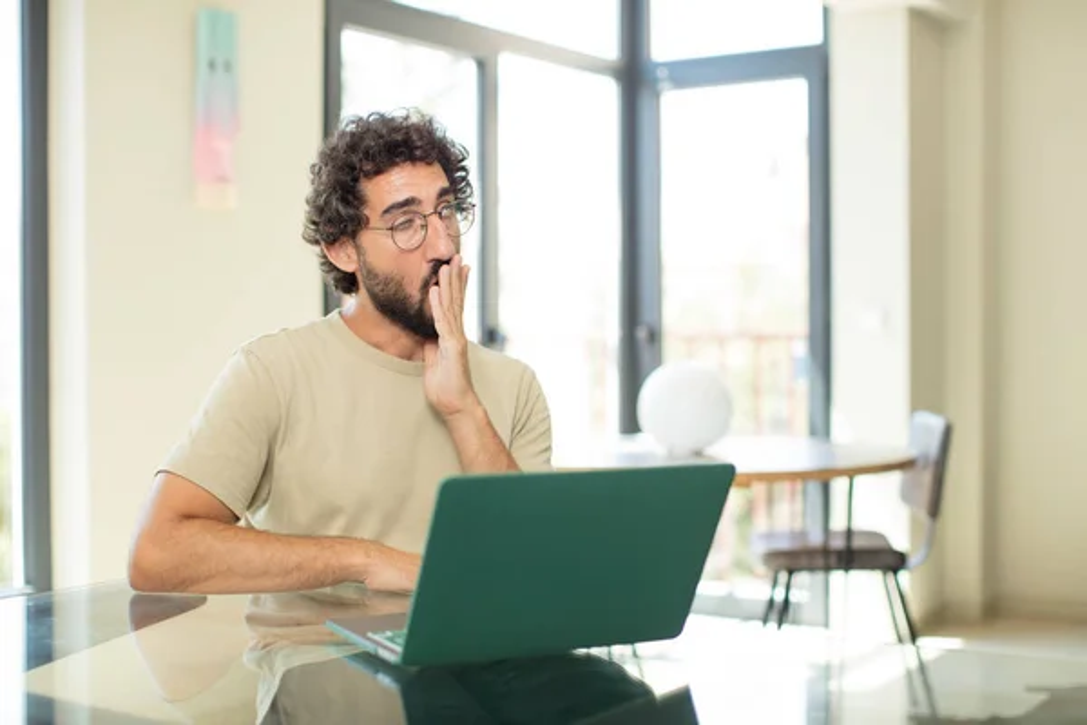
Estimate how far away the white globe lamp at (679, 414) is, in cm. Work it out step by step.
Edges: (636, 409), (733, 409)
Physical span ≈ 26.7 cm
Span in pixels = 733 − 636 = 97 px
Focal length ≈ 1460 px
Depth = focal length × physical span / span in pixels = 1460 × 26.7 / 97 = 401.9 cm
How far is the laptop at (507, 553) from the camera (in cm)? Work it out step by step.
Edges: (327, 622), (694, 599)
Physical span ≈ 33.5 cm
Span in pixels = √((694 − 327)² + (622 − 599)²) = 368 px
Depth = focal length × physical span / span in pixels = 1460 × 33.5 / 368 = 132.9 cm
